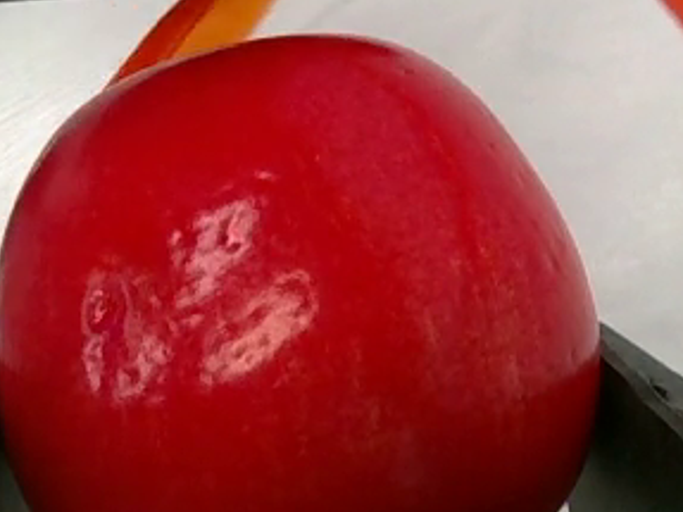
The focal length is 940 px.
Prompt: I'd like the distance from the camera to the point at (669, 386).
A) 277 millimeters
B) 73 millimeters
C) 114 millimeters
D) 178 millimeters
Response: C)

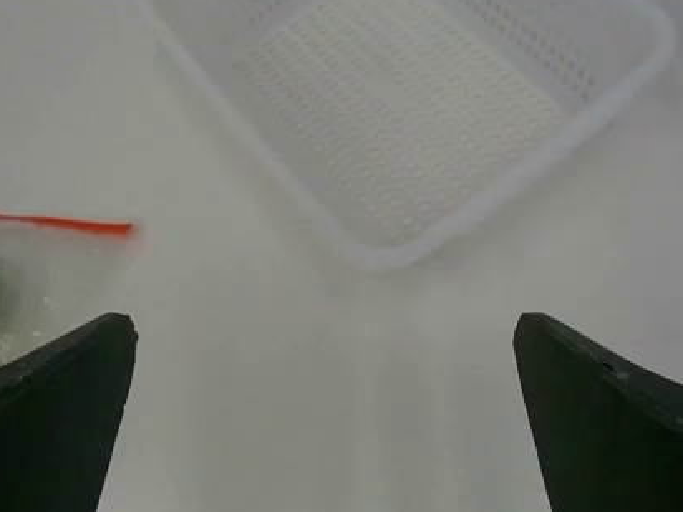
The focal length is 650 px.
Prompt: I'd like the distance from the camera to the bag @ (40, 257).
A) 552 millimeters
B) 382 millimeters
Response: A)

